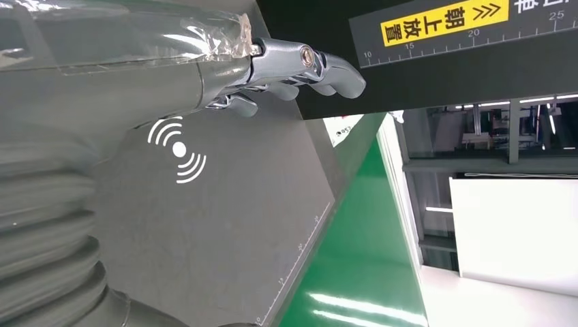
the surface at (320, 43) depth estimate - 0.288 meters
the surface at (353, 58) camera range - 0.281 meters
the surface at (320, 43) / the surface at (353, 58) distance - 0.036 meters
